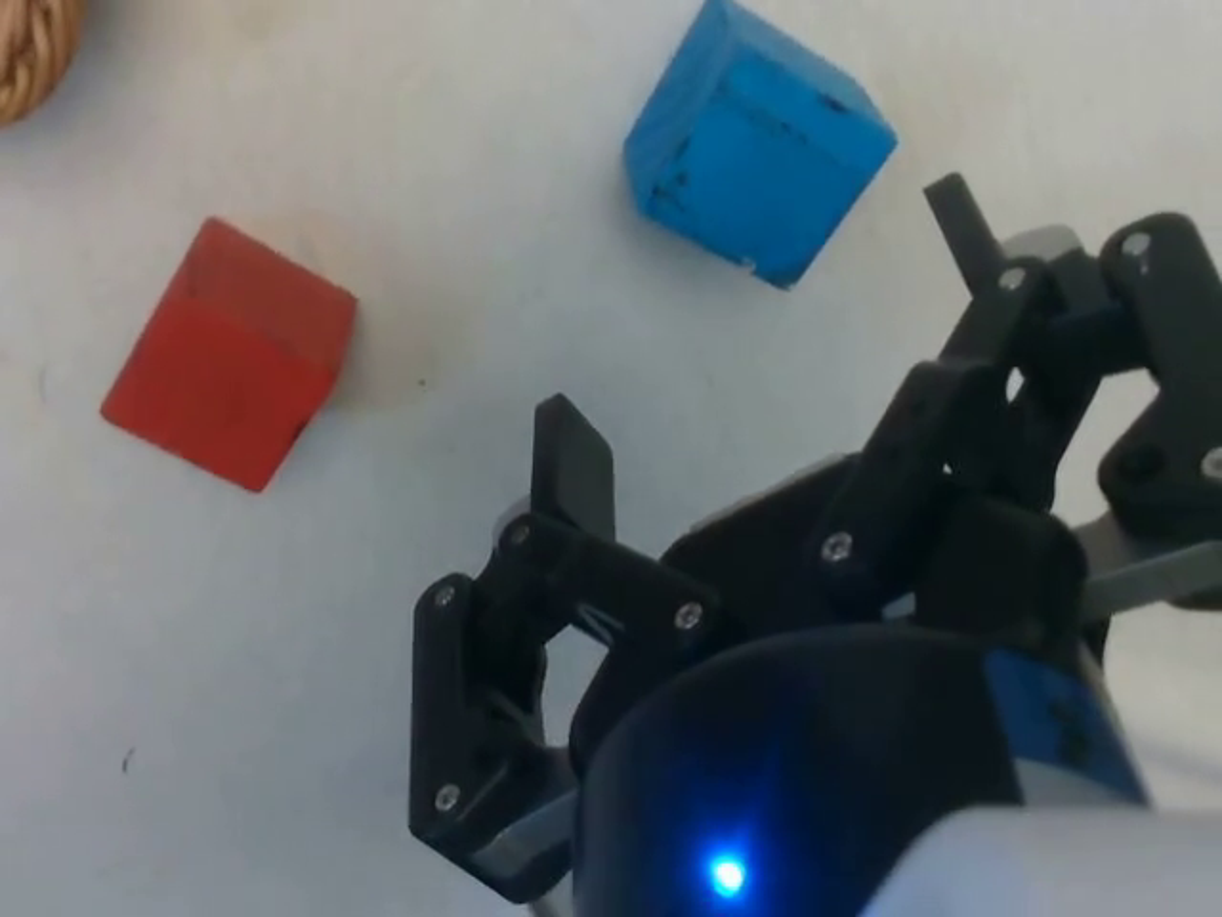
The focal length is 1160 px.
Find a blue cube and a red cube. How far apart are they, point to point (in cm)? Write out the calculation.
Blue cube: at (757, 142), depth ≈ 29.2 cm
Red cube: at (235, 362), depth ≈ 31.6 cm
Gap across the image ≈ 14.8 cm
Depth gap = 31.6 − 29.2 = 2.4 cm
Total distance = √(gap across the image² + depth gap²) = √(14.8² + 2.4²) = 15.0 cm
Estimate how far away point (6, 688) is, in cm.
44.3
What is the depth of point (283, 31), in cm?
31.7
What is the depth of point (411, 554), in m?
0.420
